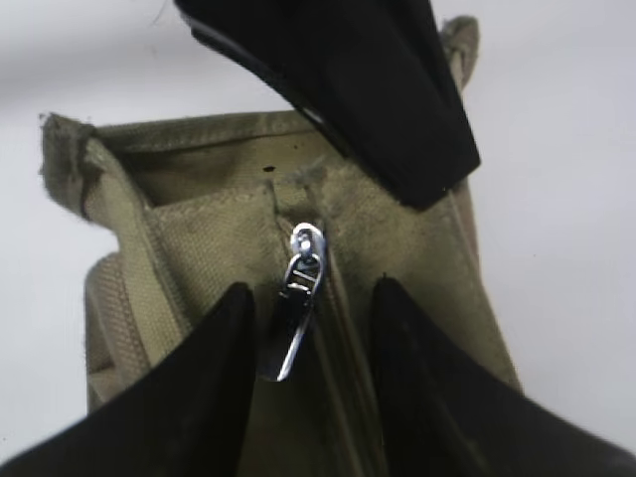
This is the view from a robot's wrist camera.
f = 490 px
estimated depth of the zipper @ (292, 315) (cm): 11.5
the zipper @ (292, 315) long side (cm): 3.8
